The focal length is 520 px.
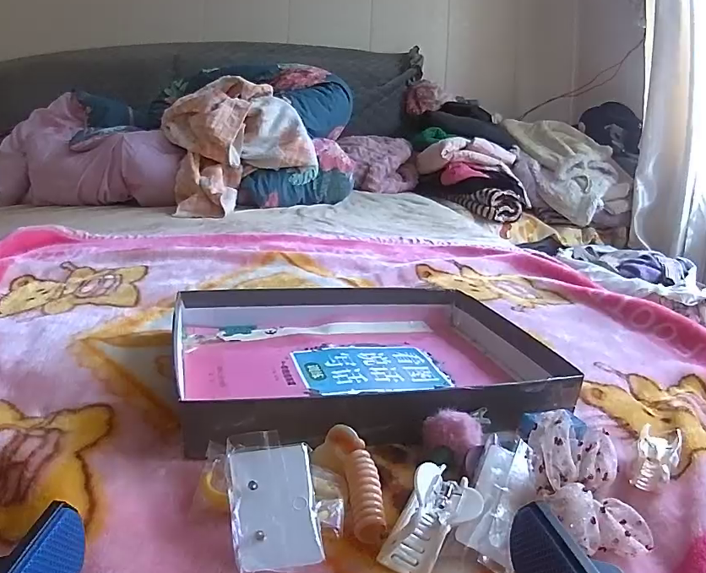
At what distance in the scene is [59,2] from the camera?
1.94 m

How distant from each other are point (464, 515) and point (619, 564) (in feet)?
0.35

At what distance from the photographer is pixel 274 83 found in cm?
158.6

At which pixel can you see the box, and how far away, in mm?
[379,412], 319 mm

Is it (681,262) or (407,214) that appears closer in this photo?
(407,214)

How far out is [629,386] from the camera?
1.529ft

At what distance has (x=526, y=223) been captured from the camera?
1.85 meters

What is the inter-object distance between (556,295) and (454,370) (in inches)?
14.34

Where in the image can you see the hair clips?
[430,521]

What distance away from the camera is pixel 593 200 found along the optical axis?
175.2 cm

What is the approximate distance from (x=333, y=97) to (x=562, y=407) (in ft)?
4.61

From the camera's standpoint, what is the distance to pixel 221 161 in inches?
51.54

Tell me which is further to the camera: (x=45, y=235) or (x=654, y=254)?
(x=654, y=254)

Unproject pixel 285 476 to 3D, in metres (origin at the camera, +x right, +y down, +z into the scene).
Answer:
(-0.033, 0.095, 0.247)

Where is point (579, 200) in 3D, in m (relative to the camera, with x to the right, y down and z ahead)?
(0.841, -0.339, 1.792)

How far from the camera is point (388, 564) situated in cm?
22.7

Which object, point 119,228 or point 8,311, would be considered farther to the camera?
point 119,228

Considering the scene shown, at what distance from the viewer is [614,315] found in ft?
2.18

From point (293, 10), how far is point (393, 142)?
897mm
